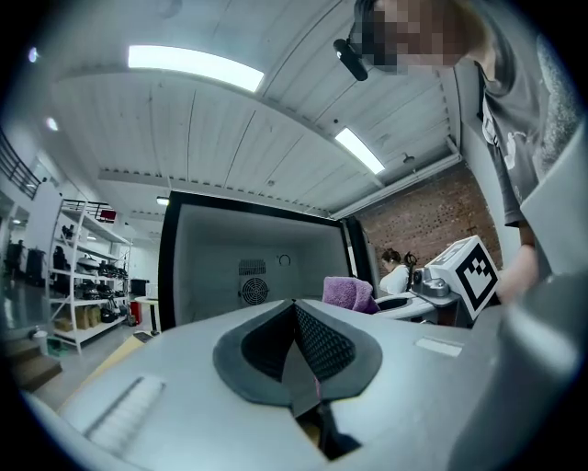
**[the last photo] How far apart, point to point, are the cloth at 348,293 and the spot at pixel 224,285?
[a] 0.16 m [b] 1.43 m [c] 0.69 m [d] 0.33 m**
[d] 0.33 m

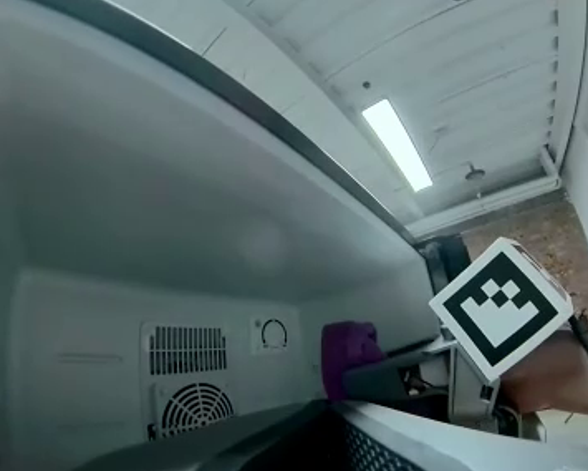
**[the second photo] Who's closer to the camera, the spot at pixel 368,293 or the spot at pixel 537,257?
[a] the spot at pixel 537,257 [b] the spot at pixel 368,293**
[b] the spot at pixel 368,293

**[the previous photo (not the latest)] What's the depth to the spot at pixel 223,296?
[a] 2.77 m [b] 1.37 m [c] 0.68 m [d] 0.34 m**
[d] 0.34 m

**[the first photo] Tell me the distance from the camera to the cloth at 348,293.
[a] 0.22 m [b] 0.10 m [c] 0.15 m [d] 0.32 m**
[c] 0.15 m

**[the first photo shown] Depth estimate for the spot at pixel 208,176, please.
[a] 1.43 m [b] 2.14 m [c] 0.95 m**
[b] 2.14 m

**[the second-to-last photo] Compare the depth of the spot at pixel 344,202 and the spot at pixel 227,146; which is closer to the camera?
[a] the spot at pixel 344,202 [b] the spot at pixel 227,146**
[b] the spot at pixel 227,146

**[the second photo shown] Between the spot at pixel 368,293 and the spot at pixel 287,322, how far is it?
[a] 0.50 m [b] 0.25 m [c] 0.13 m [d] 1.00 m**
[c] 0.13 m

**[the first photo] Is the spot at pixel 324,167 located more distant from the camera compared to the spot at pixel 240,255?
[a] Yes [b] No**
[a] Yes

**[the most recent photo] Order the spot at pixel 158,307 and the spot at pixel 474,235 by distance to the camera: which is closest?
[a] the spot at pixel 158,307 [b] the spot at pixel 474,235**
[a] the spot at pixel 158,307

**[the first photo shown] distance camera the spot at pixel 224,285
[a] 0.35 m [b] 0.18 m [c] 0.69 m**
[a] 0.35 m

